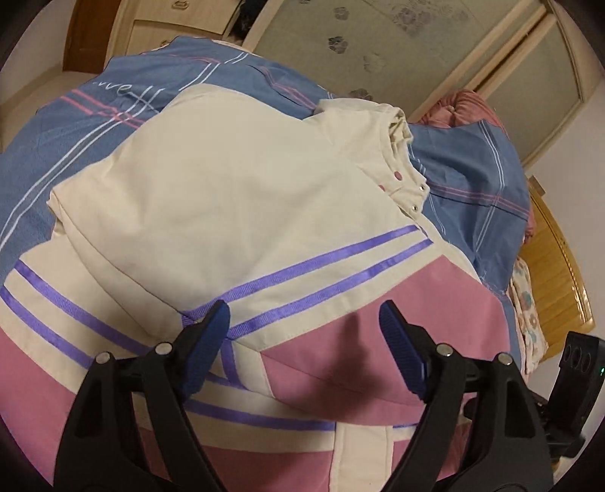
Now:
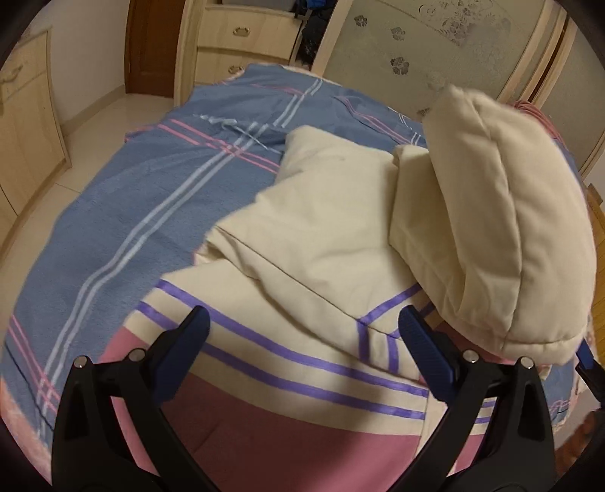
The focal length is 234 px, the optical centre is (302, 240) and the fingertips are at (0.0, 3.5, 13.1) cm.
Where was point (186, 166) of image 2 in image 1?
[72, 137]
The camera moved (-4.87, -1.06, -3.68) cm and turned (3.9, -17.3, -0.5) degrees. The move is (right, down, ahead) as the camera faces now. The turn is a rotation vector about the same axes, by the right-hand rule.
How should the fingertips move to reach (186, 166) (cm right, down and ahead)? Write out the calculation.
Match in image 1: (72, 137)
Lens distortion: too large to triangulate
Estimated depth ~ 23.0 cm
Right of the camera ~ -13.0 cm
Down from the camera ~ -8.3 cm
From the fingertips = (right, down, depth) - fingertips = (-13.0, -8.3, 23.0) - (0.0, 3.5, 13.1) = (-13.0, -11.8, 9.9) cm
Between the fingers? no
